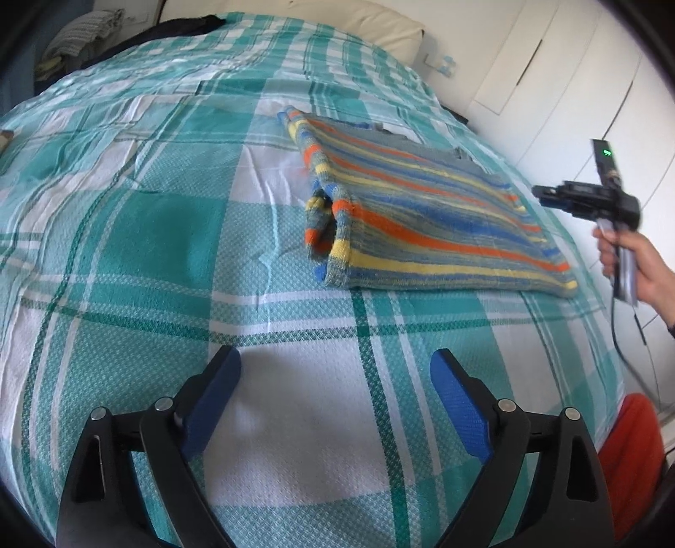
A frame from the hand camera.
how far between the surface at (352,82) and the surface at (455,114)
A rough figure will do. 106 centimetres.
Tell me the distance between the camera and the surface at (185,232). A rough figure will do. 13 centimetres.
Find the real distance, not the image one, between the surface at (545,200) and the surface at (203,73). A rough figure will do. 65 centimetres.
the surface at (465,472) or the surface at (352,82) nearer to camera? The surface at (465,472).
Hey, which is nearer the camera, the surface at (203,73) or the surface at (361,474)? The surface at (361,474).
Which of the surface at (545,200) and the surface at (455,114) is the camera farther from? The surface at (455,114).
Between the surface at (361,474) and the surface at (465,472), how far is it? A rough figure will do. 6 centimetres.
